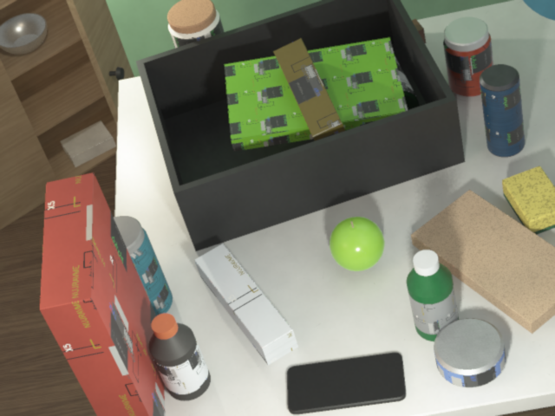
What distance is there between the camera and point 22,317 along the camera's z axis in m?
2.830

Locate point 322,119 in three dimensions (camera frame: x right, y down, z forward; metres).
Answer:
(0.061, -0.121, 1.729)

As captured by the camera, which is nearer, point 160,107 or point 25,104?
point 160,107

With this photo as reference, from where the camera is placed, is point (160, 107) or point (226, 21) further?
point (226, 21)

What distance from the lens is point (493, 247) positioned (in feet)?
5.400

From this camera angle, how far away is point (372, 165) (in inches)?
68.86

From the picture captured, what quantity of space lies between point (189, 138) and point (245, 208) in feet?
0.782

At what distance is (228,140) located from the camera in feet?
6.285

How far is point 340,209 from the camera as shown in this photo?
69.97 inches

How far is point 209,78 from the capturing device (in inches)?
76.63

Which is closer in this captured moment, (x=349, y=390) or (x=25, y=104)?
(x=349, y=390)

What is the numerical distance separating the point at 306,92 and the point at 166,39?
52.6cm

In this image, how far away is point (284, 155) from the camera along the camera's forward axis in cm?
169.9

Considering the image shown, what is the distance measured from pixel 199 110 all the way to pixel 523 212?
1.851ft

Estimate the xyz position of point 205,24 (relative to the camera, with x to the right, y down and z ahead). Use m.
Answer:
(-0.107, -0.275, 1.906)

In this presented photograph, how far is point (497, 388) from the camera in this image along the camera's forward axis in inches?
60.03

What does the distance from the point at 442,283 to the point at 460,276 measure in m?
0.120
